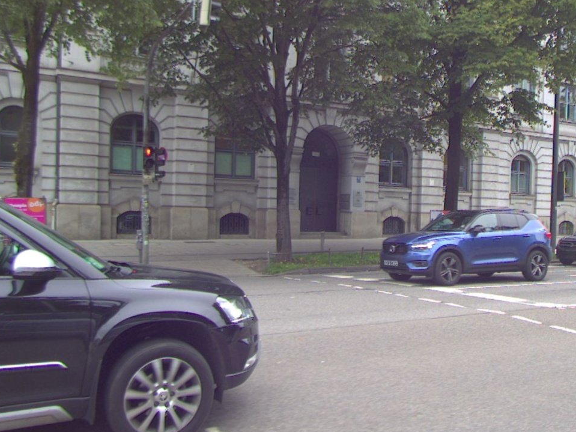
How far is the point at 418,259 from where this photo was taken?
1254 centimetres

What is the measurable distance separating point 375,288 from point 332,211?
1800cm

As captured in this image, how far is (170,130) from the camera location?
25.0 meters

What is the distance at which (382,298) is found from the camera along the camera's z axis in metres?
9.65

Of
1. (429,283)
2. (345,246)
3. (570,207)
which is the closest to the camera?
(429,283)

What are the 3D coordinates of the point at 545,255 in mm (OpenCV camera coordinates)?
(6183, 898, 13654)

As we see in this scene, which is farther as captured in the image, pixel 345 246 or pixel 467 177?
pixel 467 177

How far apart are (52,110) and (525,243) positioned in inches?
706

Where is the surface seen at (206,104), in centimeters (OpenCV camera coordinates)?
(-278, -371, 2085)

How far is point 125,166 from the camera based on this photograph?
2475 centimetres

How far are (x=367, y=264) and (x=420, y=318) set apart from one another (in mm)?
10017

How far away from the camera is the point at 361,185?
28.8m

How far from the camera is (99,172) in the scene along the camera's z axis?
23867mm

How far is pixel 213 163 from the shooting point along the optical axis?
26429 millimetres

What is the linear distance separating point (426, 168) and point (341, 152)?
4862 mm

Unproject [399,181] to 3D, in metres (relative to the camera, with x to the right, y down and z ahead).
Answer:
(5.87, -1.73, 30.49)

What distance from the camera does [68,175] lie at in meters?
23.1

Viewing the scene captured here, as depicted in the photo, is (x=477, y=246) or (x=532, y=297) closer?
(x=532, y=297)

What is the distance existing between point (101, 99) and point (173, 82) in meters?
5.37

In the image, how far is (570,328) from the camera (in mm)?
7034

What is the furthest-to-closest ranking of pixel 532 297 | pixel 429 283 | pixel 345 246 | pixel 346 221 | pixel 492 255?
pixel 346 221 → pixel 345 246 → pixel 492 255 → pixel 429 283 → pixel 532 297

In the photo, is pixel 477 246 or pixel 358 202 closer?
pixel 477 246

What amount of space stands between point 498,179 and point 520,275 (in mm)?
21129
